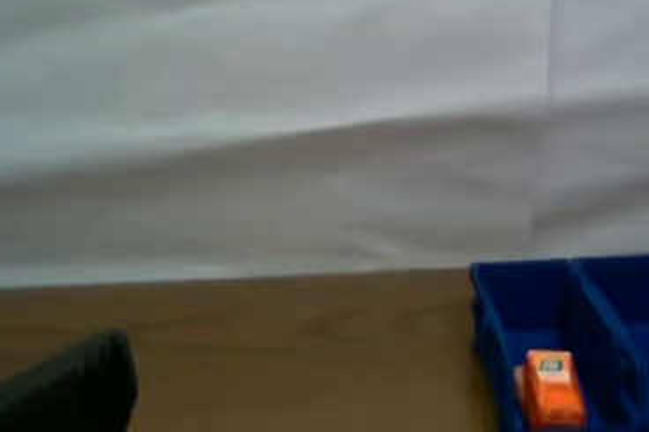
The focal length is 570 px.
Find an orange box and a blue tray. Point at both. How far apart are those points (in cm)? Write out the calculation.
Orange box: pixel (552, 401), depth ≈ 42.9 cm
Blue tray: pixel (556, 314), depth ≈ 54.7 cm
Difference across the image ≈ 4.9 cm
Depth difference = 54.7 − 42.9 = 11.8 cm
Total distance = √(difference across the image² + depth difference²) = √(4.9² + 11.8²) = 12.8 cm
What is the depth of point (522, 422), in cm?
44.3
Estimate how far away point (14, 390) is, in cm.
7.5
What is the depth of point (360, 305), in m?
0.620
